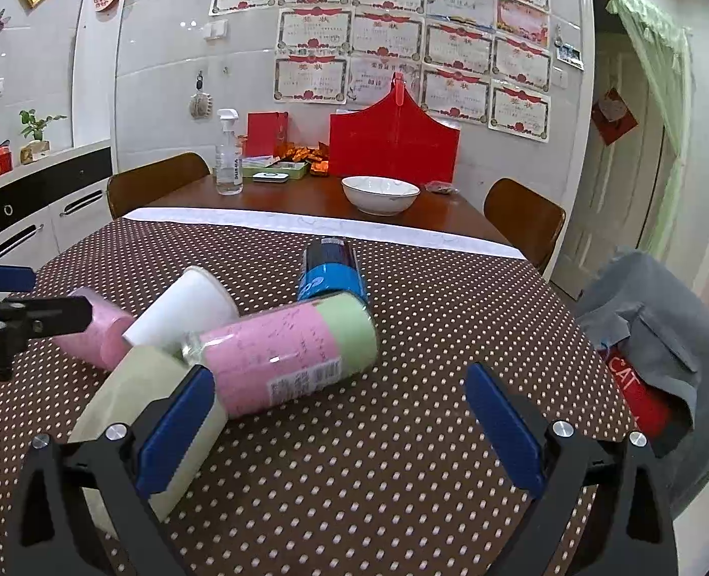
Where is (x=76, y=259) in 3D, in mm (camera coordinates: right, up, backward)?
(-463, 44, -366)

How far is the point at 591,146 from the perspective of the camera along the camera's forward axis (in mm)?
1535

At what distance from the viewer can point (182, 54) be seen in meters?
0.88

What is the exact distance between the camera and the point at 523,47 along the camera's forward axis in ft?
2.67

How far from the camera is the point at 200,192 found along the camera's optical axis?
0.71 meters

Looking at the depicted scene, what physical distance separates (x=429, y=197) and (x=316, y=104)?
1.909 feet

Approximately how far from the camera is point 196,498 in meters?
0.14

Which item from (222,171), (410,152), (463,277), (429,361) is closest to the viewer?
(429,361)

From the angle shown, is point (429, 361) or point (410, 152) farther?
point (410, 152)

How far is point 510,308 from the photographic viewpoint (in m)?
0.37

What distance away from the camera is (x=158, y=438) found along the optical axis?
65 mm

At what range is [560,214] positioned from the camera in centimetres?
63.4

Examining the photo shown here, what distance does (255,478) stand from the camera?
168mm

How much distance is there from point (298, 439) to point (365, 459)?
49mm

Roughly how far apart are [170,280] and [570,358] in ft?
1.62

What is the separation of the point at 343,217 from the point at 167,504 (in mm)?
555

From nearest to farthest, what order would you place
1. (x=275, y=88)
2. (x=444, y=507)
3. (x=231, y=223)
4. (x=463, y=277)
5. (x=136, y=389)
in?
(x=136, y=389) < (x=444, y=507) < (x=463, y=277) < (x=231, y=223) < (x=275, y=88)

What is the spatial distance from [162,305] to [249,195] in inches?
21.48

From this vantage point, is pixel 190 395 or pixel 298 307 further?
pixel 298 307

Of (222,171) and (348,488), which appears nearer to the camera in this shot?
(348,488)

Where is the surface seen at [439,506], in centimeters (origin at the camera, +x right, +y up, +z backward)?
(5.7, -14.2, -16.1)

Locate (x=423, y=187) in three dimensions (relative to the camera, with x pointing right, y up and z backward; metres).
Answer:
(0.218, 0.313, -0.929)

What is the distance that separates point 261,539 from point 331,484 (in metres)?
0.06
